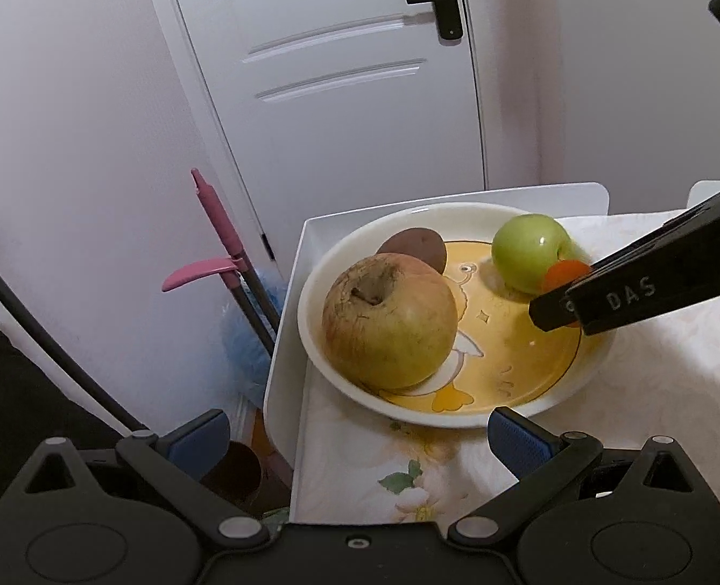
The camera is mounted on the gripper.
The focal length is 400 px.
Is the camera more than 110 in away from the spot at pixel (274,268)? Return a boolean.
False
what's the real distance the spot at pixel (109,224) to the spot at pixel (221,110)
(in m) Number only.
0.569
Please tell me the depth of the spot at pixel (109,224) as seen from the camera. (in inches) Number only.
26.5
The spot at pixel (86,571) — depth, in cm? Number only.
3.8
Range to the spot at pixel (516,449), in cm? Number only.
11.0
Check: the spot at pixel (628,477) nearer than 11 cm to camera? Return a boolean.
True
